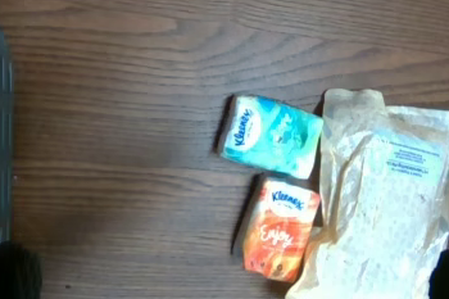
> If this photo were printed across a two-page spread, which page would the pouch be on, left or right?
right
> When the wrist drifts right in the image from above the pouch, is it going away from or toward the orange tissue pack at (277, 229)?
away from
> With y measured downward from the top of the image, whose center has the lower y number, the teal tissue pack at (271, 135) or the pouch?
the teal tissue pack
